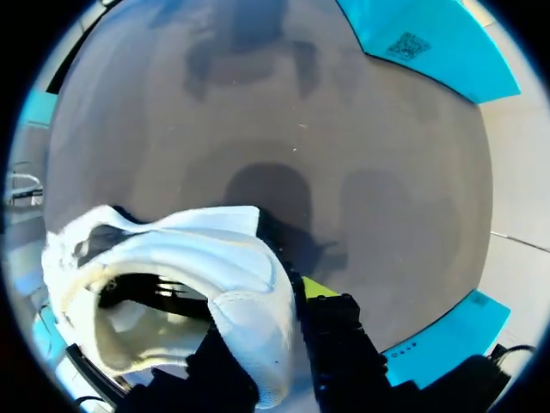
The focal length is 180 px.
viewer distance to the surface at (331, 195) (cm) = 15
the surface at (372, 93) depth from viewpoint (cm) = 14
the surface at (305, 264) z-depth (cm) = 15
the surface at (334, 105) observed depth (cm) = 14
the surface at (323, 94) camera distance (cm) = 14
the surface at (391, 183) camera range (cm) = 15
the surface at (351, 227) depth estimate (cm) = 15
